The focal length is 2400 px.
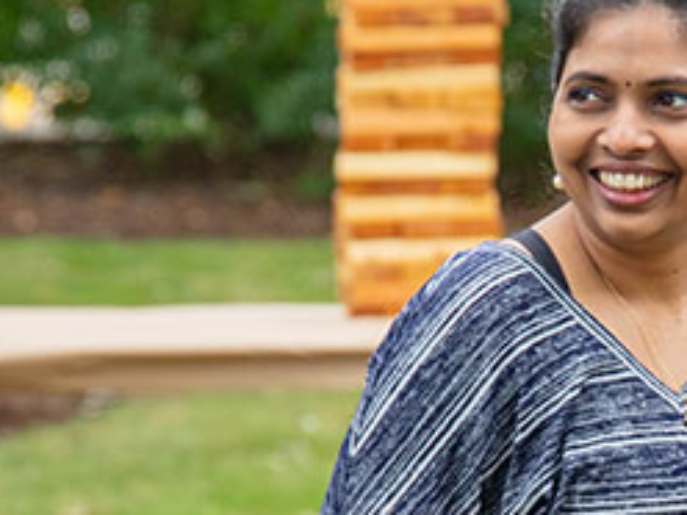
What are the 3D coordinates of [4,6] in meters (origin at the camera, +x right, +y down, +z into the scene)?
(-2.02, -1.49, 14.29)

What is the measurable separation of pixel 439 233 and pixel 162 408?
4.46m

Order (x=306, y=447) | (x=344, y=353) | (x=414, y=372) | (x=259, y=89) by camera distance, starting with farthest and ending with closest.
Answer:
(x=259, y=89)
(x=306, y=447)
(x=344, y=353)
(x=414, y=372)

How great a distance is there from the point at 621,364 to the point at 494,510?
0.76 ft

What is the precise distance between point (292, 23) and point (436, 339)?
1099 cm

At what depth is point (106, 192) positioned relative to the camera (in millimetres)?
14413

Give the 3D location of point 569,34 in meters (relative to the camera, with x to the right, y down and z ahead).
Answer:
(0.29, -0.29, 3.09)

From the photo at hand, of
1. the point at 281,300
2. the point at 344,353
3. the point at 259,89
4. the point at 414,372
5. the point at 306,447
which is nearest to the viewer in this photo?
the point at 414,372

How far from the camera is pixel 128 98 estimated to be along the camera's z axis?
1401cm

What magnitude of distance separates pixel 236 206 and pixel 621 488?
11.2 m

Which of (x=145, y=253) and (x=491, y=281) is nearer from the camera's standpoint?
(x=491, y=281)

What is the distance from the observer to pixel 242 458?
877 centimetres

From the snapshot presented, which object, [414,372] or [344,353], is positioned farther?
[344,353]

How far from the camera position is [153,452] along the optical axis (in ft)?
29.2

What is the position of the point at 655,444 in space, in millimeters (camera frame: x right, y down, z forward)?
(371, 222, 2863)

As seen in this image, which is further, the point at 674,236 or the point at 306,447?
the point at 306,447

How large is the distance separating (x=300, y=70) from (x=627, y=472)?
1109 cm

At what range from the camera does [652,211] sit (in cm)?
295

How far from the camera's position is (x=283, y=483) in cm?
832

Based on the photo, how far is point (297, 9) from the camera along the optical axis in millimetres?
13727

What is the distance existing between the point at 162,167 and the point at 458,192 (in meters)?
9.40

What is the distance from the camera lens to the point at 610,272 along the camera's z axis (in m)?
2.98

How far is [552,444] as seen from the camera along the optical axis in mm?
2831
